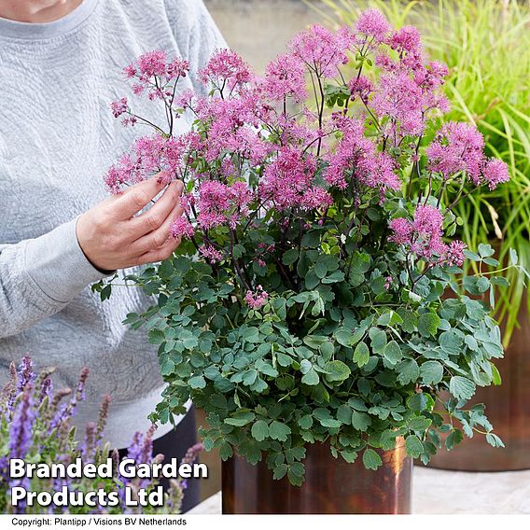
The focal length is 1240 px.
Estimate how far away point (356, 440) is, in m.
1.471
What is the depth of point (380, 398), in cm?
148.0
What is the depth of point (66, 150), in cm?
190.9
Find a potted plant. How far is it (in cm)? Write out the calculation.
Location: (318, 269)
Opposite edges: (296, 37), (341, 511)
Span in pixels = sqrt((341 - 296)^2 + (511 - 37)^2) = 476 px
Physical span: about 57.0 cm
Depth = focal length * physical span / span in pixels = 1240 * 57.0 / 476 = 148.5 cm
